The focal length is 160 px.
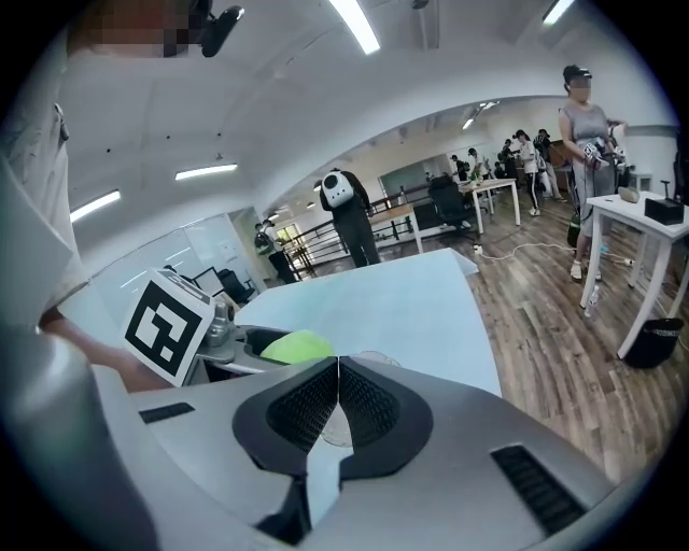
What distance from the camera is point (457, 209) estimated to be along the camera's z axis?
2162mm

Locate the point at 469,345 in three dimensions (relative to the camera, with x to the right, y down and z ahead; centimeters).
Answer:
(21.7, 11.8, 22.3)

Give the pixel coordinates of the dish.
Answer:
(371, 357)

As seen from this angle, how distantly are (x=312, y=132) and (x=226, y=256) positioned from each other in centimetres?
335.9

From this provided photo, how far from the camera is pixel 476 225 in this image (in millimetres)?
2438

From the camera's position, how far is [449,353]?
0.234 meters

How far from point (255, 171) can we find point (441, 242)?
4.760 metres

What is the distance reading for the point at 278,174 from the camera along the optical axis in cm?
350.2

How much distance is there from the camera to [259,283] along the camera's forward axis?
13.211 feet

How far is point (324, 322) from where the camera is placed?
494 millimetres

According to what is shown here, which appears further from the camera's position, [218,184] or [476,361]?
[218,184]

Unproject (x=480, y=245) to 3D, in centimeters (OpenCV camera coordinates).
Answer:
(189.7, -42.3, 182.0)

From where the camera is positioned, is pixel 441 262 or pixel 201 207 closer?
pixel 441 262

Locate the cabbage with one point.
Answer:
(295,347)

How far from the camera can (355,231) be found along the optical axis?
209.1 centimetres

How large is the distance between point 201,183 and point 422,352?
4.989 m

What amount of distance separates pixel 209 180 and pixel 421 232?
5.101 metres

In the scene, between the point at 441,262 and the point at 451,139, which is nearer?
the point at 441,262

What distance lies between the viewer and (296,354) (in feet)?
0.567
